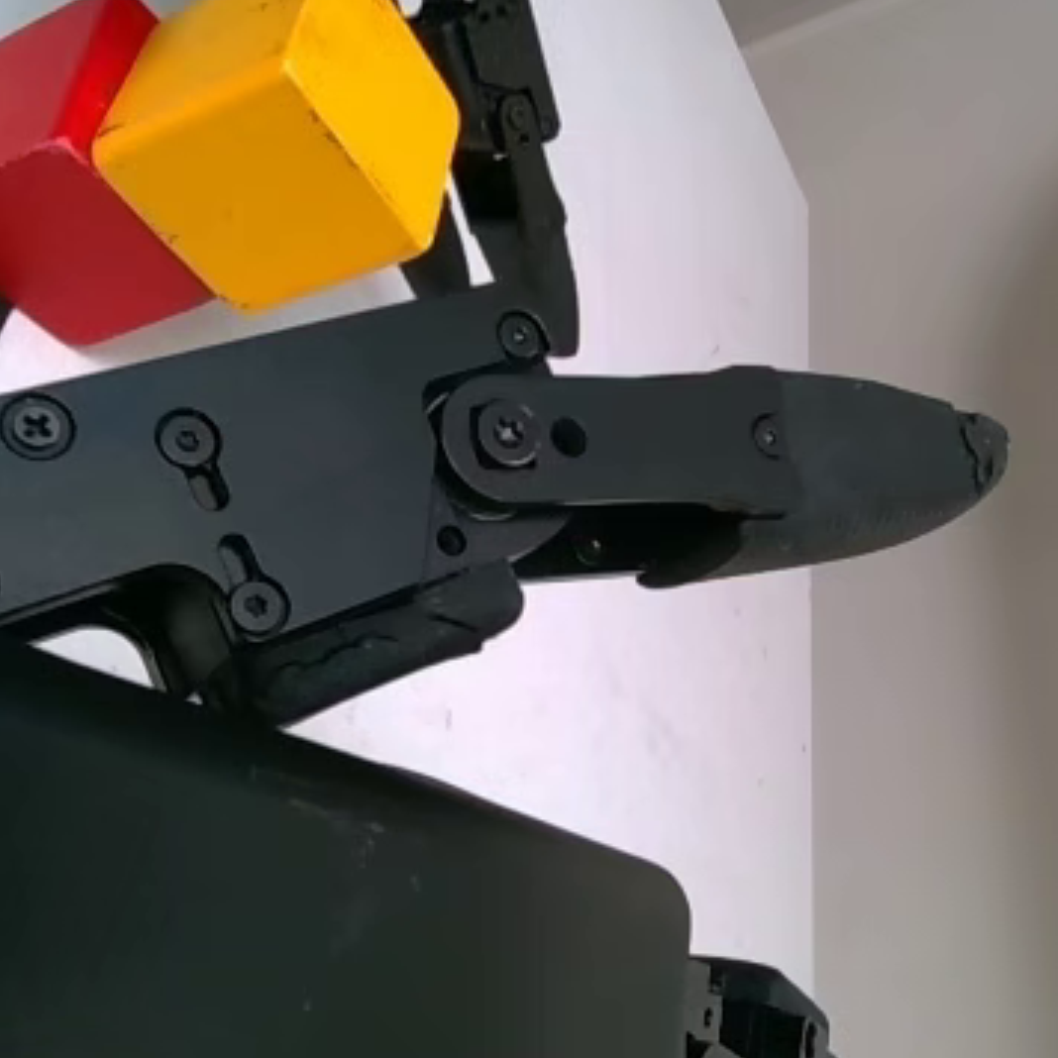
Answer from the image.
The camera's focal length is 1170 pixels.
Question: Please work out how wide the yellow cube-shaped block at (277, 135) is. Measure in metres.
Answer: about 0.066 metres

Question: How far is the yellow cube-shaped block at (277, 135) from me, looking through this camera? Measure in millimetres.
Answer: about 211 millimetres

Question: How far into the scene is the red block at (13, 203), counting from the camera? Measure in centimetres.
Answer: about 22.9 centimetres

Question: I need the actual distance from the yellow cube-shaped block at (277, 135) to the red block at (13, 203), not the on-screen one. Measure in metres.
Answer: about 0.060 metres

